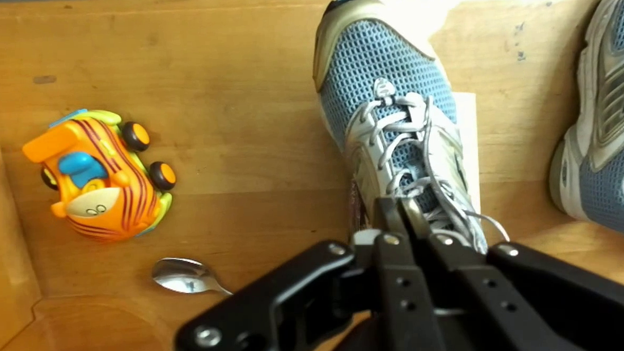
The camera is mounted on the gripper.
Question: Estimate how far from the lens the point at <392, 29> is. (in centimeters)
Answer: roughly 26.7 cm

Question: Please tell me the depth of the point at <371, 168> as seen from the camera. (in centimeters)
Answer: roughly 26.3 cm

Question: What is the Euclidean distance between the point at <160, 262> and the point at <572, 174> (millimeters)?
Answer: roughly 413 mm

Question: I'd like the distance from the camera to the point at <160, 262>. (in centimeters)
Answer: roughly 39.3 cm

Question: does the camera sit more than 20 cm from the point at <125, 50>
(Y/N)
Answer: Y

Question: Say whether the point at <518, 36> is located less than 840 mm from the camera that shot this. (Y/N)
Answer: Y

